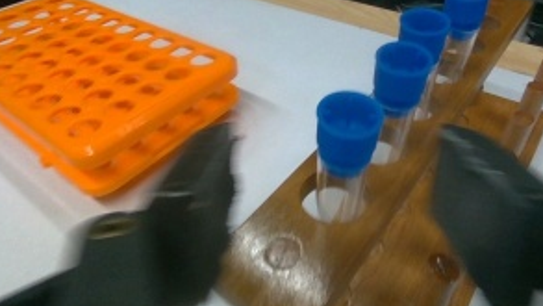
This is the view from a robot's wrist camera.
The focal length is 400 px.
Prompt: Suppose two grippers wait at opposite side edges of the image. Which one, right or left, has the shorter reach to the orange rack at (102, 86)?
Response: left

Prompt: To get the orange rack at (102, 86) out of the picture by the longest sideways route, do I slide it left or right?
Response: right

